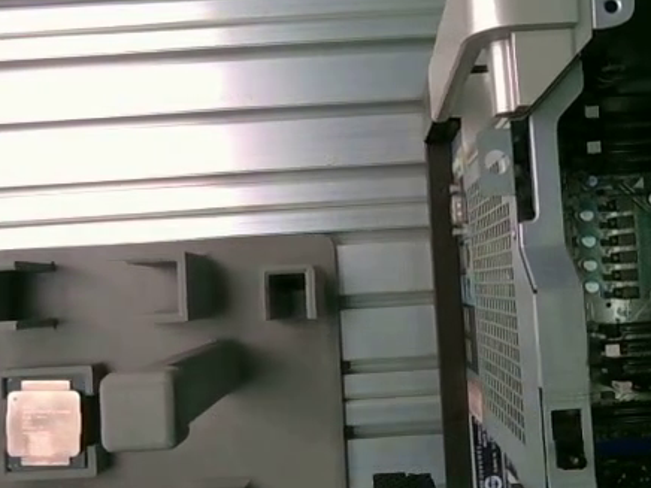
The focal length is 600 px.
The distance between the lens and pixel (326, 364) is 357 mm.
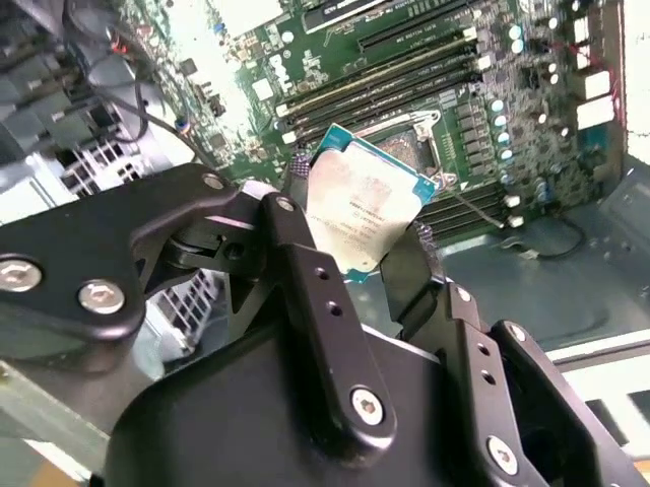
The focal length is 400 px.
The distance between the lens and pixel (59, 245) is 67 mm.
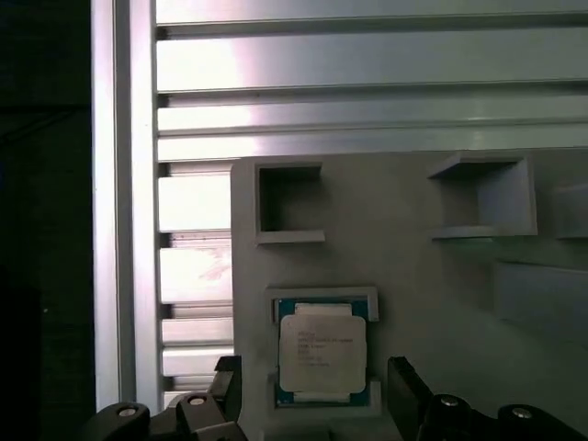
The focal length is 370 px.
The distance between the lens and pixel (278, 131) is 208 mm.
